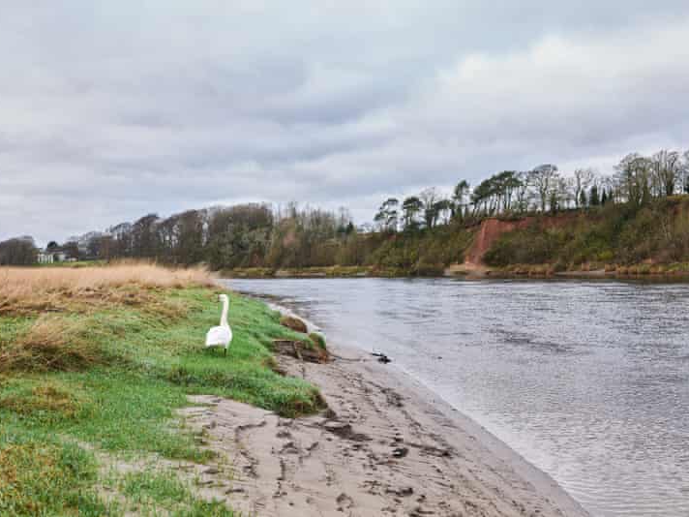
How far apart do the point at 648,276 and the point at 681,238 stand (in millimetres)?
14165

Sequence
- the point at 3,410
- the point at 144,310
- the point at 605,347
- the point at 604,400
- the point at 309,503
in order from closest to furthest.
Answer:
the point at 309,503 → the point at 3,410 → the point at 604,400 → the point at 144,310 → the point at 605,347

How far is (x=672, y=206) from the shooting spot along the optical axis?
80842mm

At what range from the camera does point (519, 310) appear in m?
29.6

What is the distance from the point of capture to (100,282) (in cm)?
1867

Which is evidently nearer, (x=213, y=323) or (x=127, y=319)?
(x=127, y=319)

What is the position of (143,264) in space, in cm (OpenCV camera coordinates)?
(-1211, 39, 3223)

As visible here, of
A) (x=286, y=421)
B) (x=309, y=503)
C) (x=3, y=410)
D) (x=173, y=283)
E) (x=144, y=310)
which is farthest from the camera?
(x=173, y=283)

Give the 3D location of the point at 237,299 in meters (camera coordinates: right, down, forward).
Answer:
(-5.31, 2.04, 26.67)

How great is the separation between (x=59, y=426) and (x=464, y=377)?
10.4 m

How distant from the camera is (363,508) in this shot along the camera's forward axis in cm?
478

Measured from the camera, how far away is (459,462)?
7158 millimetres

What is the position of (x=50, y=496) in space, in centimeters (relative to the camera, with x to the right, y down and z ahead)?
(-212, 171, 383)

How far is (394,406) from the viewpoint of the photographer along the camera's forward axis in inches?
399

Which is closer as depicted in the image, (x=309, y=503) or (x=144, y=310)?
(x=309, y=503)

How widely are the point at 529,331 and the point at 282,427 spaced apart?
55.0 feet

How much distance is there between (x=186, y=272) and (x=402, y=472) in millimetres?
28080

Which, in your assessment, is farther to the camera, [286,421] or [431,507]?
[286,421]

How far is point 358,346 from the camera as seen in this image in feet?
62.4

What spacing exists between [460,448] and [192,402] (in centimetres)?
389

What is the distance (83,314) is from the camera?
12.0 metres

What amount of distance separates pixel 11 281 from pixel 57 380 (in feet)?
28.4

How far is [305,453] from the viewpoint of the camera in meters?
6.10
